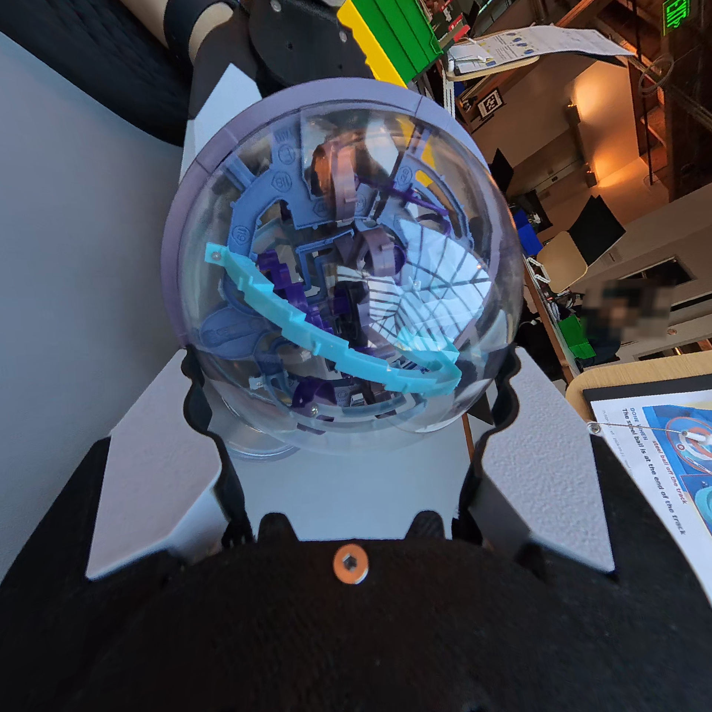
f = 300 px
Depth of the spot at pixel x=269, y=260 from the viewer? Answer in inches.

4.1 inches.

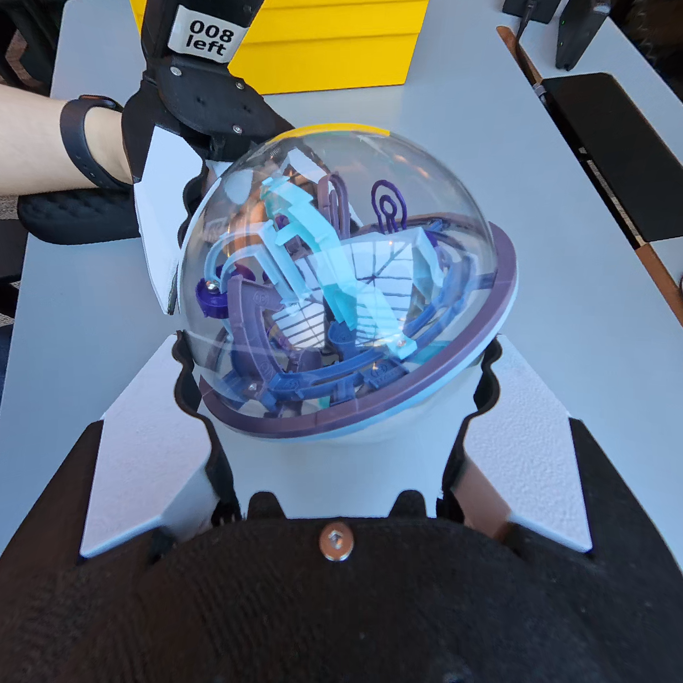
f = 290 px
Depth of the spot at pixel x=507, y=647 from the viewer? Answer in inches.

1.5 inches.

